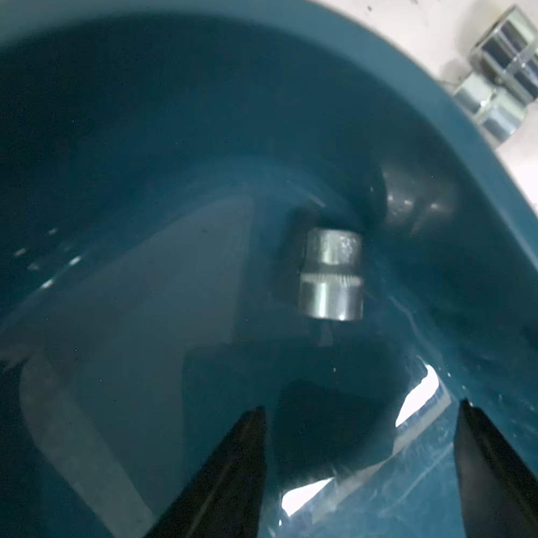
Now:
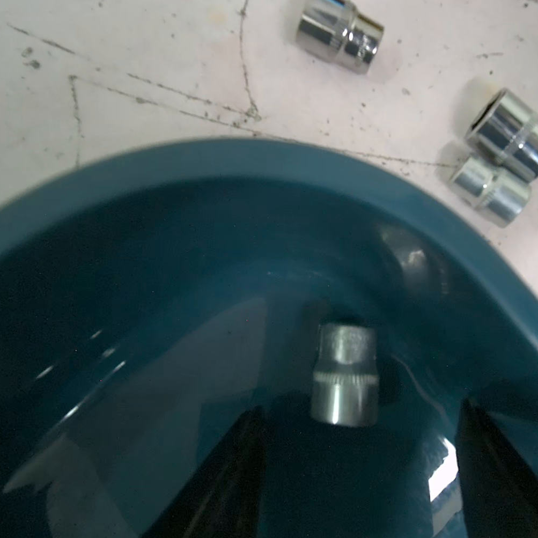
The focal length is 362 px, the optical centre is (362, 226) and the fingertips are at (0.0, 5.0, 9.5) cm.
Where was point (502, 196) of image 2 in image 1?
[499, 115]
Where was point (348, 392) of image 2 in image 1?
[335, 290]
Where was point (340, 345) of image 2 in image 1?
[328, 248]
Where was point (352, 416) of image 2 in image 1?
[338, 312]
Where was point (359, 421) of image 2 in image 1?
[344, 316]
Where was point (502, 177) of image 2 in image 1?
[500, 96]
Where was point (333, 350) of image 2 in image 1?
[321, 253]
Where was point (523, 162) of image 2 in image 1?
[523, 84]
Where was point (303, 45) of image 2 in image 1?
out of view
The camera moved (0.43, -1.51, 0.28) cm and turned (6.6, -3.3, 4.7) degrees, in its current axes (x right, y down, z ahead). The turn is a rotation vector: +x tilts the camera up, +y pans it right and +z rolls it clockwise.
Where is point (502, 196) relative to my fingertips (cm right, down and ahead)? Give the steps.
Same point in image 1: (499, 115)
Lens distortion: small, but non-square pixels can throw off triangulation
Depth ≈ 11.5 cm
Right of the camera = (x - centre x) × depth / focal length = (502 - 362) × 11.5 / 362 = 4.4 cm
Down from the camera = (y - centre y) × depth / focal length = (196 - 226) × 11.5 / 362 = -1.0 cm
Offset = (right, down, depth) - fingertips = (4.4, -1.0, 11.5) - (0.0, 5.0, 9.5) = (4.4, -6.0, 2.0) cm
Would the fingertips close on that exact spot? no
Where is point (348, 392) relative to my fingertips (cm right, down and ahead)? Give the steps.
Same point in image 1: (335, 290)
Lens distortion: small, but non-square pixels can throw off triangulation
Depth ≈ 9.5 cm
Right of the camera ≈ -0.4 cm
Down from the camera ≈ 4.1 cm
Offset = (right, down, depth) - fingertips = (-0.4, 4.1, 9.5) - (0.0, 5.0, 9.5) = (-0.4, -0.9, 0.0) cm
Would the fingertips close on that exact spot? yes
